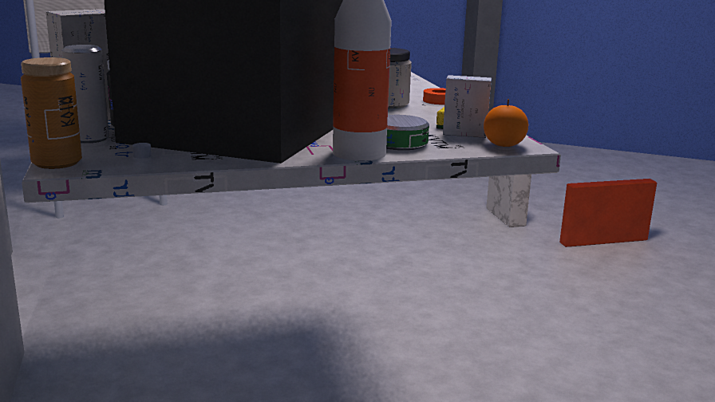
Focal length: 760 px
Could you estimate how far the point at (x=95, y=93) is from the camera, in mm? Answer: 1074
Is the point at (x=504, y=244) or the can @ (x=89, y=91) the nearer one? Answer: can @ (x=89, y=91)
Please estimate how far the can @ (x=89, y=91) lies from the box @ (x=466, y=105). Give it in mm. Answer: 553
